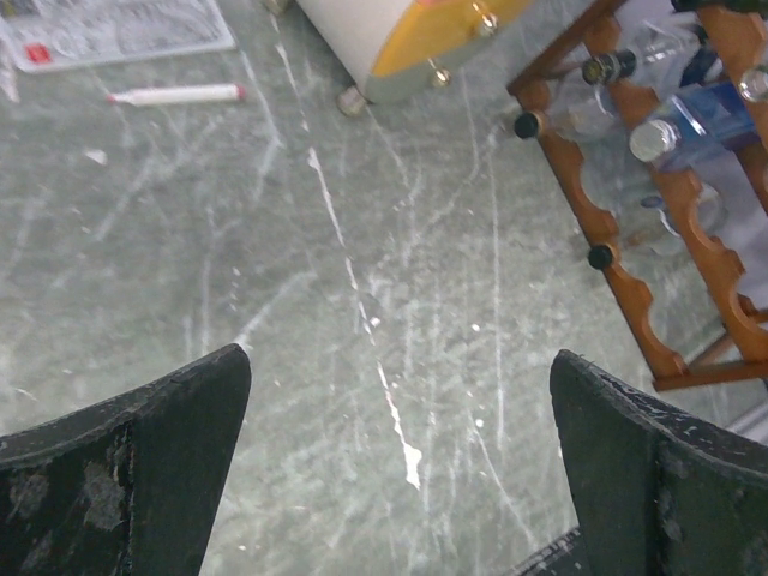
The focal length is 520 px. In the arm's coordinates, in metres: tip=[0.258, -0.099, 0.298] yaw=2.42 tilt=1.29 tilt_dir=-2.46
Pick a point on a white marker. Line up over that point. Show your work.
White marker: at (213, 93)
Where the gripper would land: (218, 430)
Offset right in the picture ≈ -0.048 m
Offset up in the picture ≈ 0.286 m
Picture right, in the arm's axes = (cos(yaw), sin(yaw)) = (cos(2.42), sin(2.42)) = (-0.751, 0.661)
Picture up, in the arm's axes = (-sin(yaw), cos(yaw)) = (-0.661, -0.751)
Move = offset right · picture right + offset up · picture up = -0.048 · (-0.751, 0.661) + 0.286 · (-0.661, -0.751) = (-0.153, -0.247) m
Target = tip + move = (0.258, -0.099) + (-0.153, -0.247) = (0.105, -0.346) m
Distance to move = √((-0.153)² + (-0.247)²) = 0.291 m
Lined up already (within 0.02 m)? 0.291 ≥ 0.02, so no
